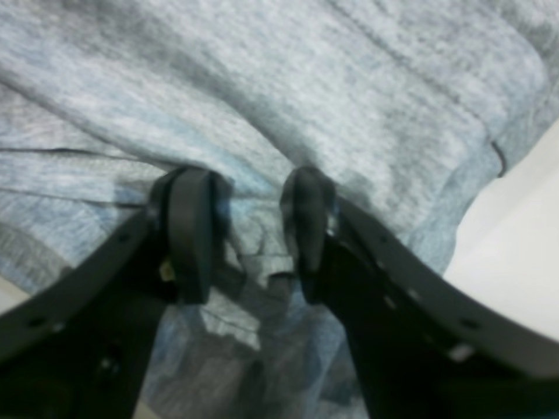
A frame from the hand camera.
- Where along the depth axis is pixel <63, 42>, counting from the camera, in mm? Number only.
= 95
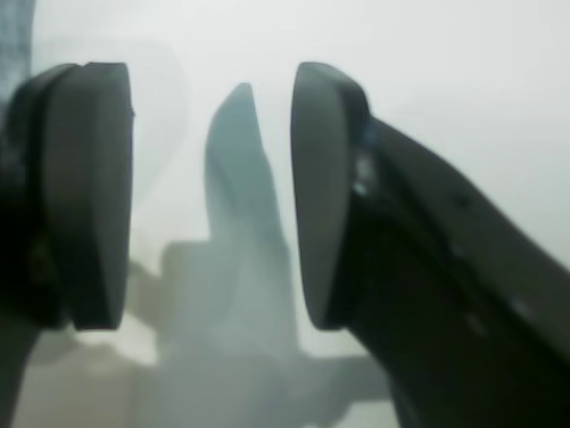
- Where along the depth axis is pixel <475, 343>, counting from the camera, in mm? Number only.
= 68
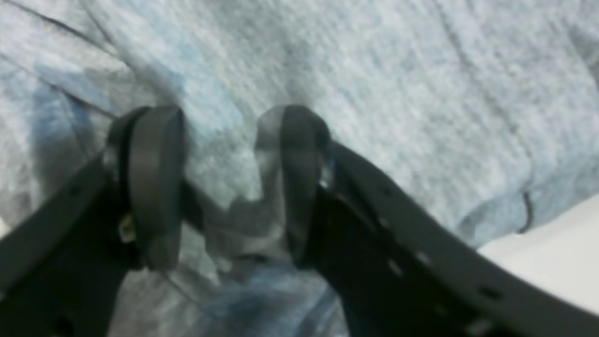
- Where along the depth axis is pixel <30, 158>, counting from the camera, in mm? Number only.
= 99
